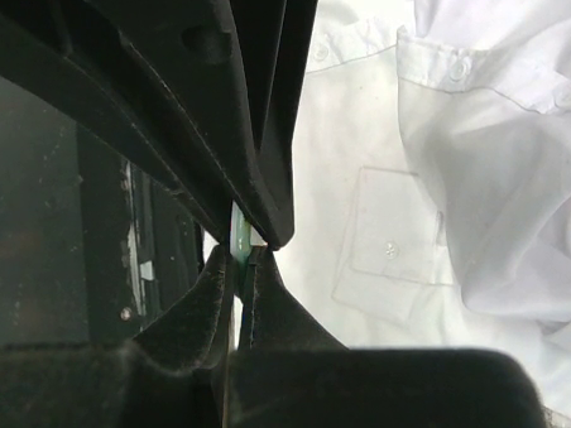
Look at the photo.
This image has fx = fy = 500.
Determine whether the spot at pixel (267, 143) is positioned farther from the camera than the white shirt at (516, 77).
no
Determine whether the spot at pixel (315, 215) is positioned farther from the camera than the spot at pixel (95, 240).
no
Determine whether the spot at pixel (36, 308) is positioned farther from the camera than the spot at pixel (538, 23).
yes
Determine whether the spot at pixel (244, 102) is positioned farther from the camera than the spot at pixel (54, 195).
no
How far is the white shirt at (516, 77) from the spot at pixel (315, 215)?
about 164 millimetres
